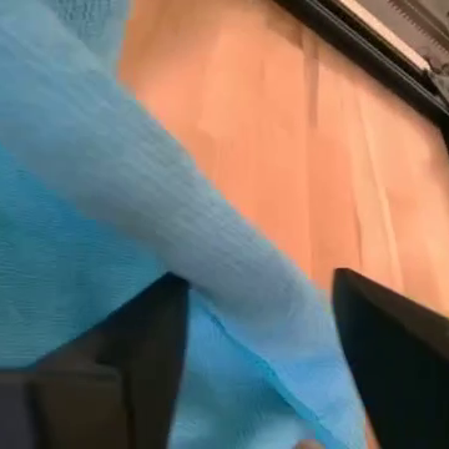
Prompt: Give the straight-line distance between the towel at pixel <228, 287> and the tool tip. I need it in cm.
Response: 1.1 centimetres

